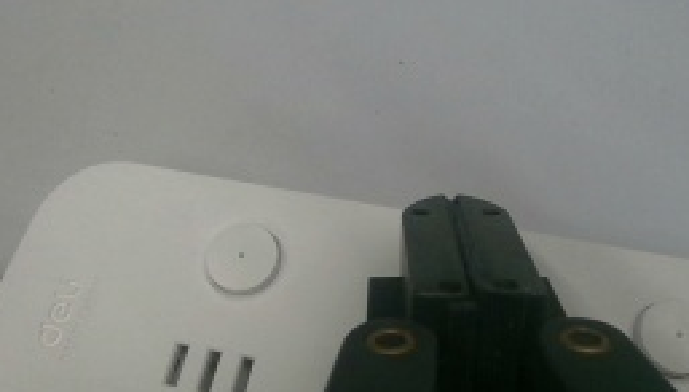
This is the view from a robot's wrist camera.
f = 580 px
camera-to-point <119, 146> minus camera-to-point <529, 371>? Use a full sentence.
The depth of point <119, 146> minus the depth of point <529, 371> comes out to 94 mm.

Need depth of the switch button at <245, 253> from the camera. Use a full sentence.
The estimated depth of the switch button at <245, 253> from the camera is 115 mm.

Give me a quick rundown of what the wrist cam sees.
A white deli-branded unit with rounded corners, round buttons and some narrow slots lies on a plain pale grey surface. Dark gripper fingers come in from the bottom edge and cover part of it. The image is a bit dim and soft.

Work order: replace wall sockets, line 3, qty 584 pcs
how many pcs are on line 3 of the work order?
584 pcs

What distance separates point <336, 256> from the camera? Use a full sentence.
From the lens, point <336, 256> is about 114 mm away.

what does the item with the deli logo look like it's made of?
White plastic

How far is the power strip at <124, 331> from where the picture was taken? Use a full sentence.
Relative to the camera, the power strip at <124, 331> sits at a depth of 112 mm.

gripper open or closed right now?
Closed, or very nearly

